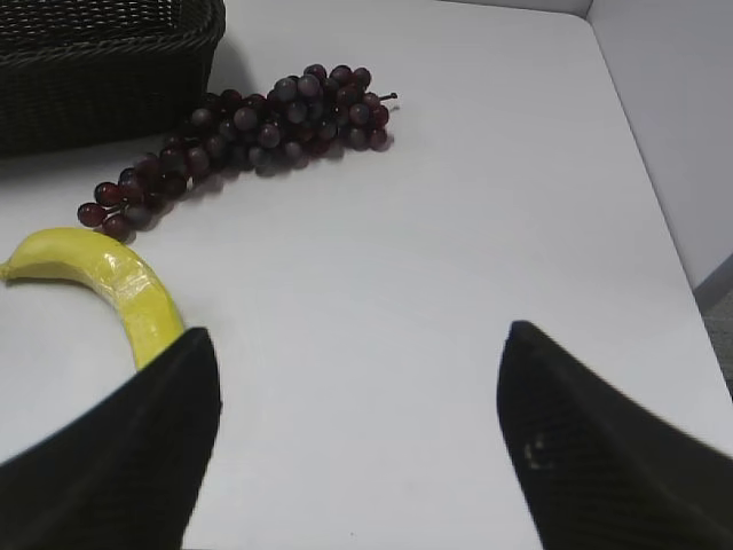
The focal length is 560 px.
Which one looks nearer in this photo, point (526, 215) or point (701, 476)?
point (701, 476)

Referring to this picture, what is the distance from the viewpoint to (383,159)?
0.469m

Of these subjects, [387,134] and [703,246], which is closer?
[703,246]

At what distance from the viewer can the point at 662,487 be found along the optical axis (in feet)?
0.215

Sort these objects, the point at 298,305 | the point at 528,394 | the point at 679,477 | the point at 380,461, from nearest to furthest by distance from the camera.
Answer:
the point at 679,477 → the point at 528,394 → the point at 380,461 → the point at 298,305

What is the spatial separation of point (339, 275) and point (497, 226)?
129 mm

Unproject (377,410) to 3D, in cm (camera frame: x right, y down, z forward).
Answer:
(0.5, 9.3, 33.4)

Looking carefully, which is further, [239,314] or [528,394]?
[239,314]

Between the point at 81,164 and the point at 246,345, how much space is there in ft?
0.708

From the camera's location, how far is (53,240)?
365 millimetres

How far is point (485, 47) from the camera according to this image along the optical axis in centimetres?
58.3

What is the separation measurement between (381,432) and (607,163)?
307 millimetres

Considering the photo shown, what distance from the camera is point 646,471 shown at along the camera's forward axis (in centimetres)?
6.9

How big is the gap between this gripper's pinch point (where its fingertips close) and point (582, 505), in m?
0.051

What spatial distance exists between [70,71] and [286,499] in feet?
1.019

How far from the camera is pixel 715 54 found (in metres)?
0.386

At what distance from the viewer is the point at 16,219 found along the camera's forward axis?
1.342ft

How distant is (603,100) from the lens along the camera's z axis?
53.5 cm

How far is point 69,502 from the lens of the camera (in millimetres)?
63

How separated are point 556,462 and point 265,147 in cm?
37.1

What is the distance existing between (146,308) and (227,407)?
76 millimetres

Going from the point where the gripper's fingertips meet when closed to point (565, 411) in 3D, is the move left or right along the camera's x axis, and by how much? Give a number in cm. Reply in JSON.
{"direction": "right", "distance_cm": 3.2}

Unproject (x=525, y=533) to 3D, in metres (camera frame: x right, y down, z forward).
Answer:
(0.082, 0.146, 0.296)

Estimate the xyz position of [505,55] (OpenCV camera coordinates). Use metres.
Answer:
(0.139, -0.202, 0.575)

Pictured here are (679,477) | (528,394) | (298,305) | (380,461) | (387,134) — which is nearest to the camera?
(679,477)

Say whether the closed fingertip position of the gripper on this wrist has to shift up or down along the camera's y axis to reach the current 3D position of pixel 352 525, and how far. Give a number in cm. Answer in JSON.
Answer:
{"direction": "down", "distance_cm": 11.6}

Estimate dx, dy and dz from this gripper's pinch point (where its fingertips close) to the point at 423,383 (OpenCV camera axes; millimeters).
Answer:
(35, 54, 226)
